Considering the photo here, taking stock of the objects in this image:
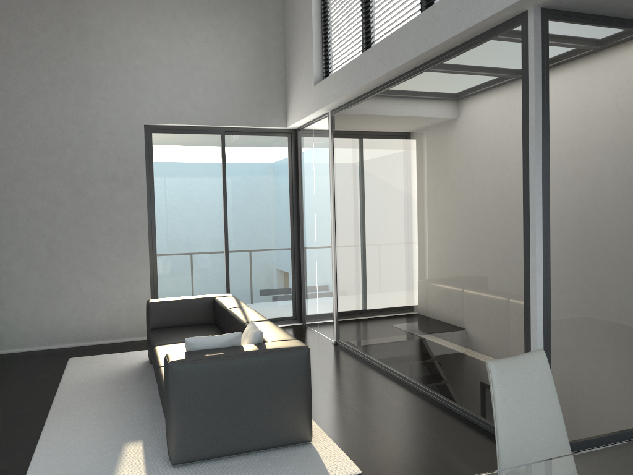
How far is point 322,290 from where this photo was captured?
22.4 feet

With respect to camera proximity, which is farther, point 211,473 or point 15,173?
point 15,173

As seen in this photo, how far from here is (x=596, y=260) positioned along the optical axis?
11.3ft

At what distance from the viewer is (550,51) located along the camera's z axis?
326 centimetres

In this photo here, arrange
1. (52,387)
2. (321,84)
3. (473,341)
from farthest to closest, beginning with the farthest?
(321,84) > (52,387) > (473,341)

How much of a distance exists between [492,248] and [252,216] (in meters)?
4.32

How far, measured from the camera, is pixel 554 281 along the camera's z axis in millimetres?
3326

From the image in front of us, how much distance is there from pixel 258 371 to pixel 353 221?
2.67 meters

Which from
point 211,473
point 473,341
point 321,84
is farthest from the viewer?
point 321,84

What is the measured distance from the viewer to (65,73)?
256 inches

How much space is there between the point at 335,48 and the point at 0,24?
3.84m

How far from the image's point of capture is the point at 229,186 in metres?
7.33

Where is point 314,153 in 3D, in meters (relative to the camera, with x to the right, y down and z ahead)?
(-0.03, -1.06, 6.92)

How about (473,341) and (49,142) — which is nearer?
(473,341)

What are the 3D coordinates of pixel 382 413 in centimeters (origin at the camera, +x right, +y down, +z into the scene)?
(50, 133, 416)

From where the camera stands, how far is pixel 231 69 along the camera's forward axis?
716 centimetres

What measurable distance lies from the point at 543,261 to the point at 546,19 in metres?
1.43

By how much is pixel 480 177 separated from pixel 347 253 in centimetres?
247

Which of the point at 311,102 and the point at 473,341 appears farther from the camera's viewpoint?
the point at 311,102

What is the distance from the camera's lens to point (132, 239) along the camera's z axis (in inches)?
268

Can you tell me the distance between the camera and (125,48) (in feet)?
22.0

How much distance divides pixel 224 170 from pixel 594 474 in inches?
245

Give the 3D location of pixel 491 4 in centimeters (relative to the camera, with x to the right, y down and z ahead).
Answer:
(106, -141, 333)
